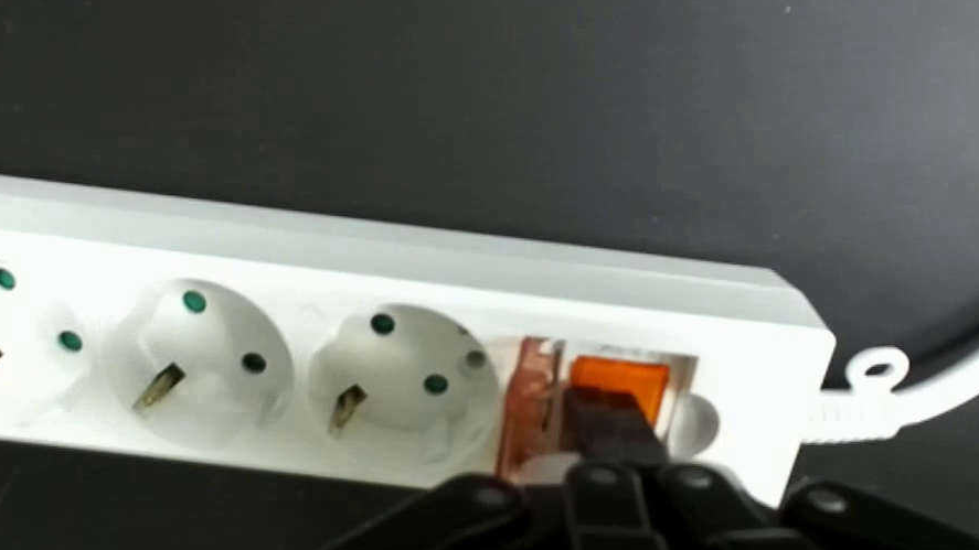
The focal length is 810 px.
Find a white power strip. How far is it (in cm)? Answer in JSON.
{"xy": [97, 280], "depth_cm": 17.1}
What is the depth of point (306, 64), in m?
0.184
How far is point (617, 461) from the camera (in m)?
0.135
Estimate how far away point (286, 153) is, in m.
0.191
